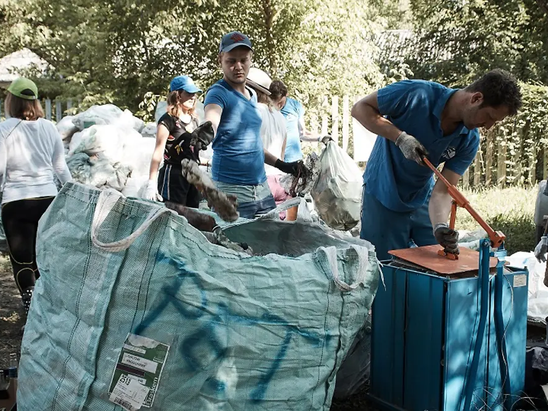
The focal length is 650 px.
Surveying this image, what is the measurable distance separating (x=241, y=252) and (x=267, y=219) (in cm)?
84

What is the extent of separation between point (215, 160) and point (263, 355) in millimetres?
1744

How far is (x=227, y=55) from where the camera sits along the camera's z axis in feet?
11.1

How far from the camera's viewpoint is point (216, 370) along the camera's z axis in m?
1.92

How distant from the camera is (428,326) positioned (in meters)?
2.49

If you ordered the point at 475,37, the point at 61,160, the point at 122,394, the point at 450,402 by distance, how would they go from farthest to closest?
the point at 475,37, the point at 61,160, the point at 450,402, the point at 122,394

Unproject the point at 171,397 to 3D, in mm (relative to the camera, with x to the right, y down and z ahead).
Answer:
(-303, 567, 1921)

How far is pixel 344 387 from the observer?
3.00m

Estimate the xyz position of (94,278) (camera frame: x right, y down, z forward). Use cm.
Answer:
(-55, 22, 199)

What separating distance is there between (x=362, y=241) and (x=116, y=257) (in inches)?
36.0

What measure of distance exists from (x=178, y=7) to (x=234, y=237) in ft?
28.9

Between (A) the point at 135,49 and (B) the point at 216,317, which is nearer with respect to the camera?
(B) the point at 216,317

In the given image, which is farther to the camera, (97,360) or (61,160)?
(61,160)

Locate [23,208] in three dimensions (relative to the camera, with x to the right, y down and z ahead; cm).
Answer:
(-150, 2, 389)

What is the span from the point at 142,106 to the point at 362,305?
380 inches

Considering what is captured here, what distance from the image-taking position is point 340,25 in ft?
33.8

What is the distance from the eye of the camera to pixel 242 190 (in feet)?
11.6

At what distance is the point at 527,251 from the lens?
19.2ft

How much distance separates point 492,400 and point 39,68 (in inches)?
530

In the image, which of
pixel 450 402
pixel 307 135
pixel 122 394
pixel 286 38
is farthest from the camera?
pixel 286 38

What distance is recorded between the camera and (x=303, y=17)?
394 inches

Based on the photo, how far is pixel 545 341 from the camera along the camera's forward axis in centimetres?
376
